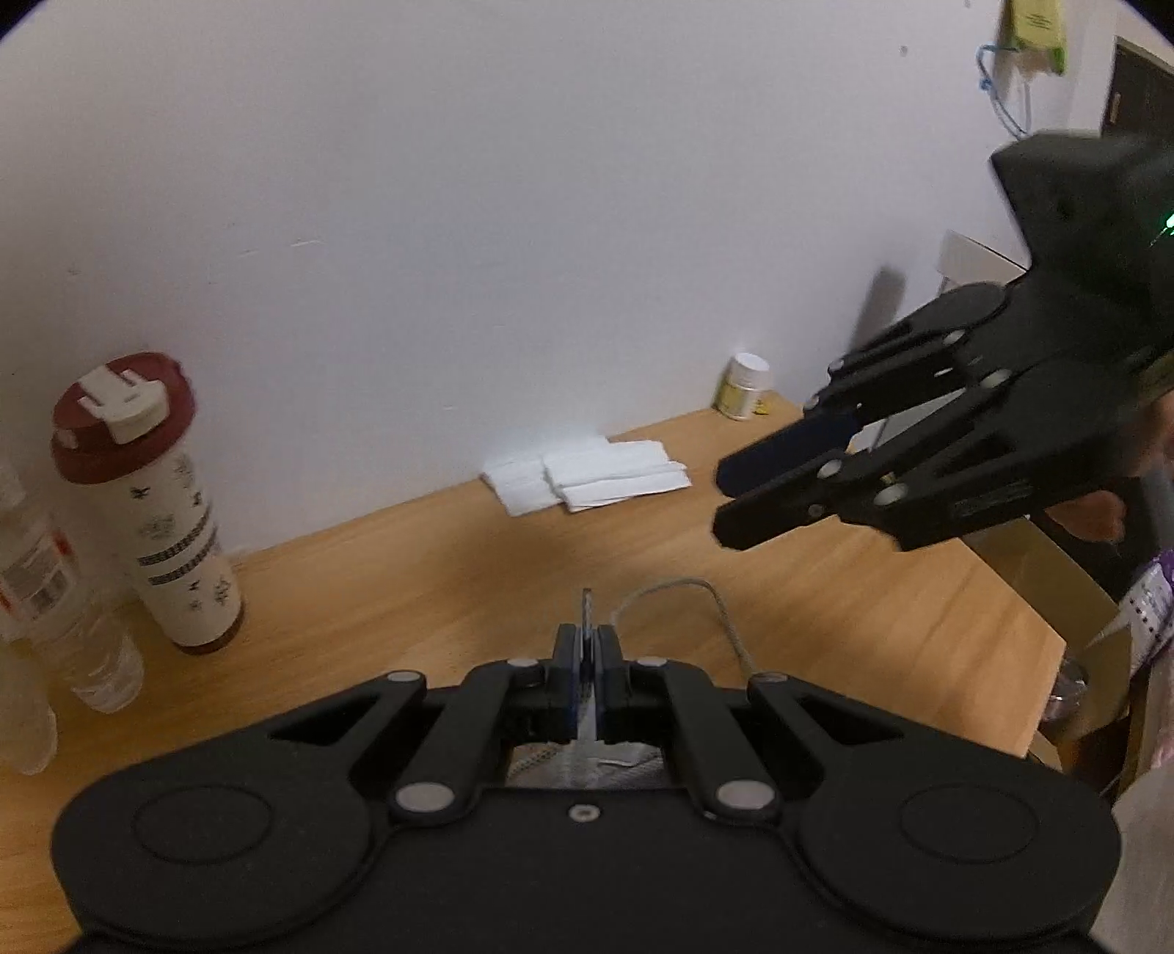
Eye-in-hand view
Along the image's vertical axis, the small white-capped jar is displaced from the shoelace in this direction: up.
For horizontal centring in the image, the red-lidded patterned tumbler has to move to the right.
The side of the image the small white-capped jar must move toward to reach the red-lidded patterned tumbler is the left.
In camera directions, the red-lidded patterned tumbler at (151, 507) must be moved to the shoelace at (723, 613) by 32.9 cm to the right, 8.3 cm down and 18.3 cm forward.
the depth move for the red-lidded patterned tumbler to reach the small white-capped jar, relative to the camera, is farther
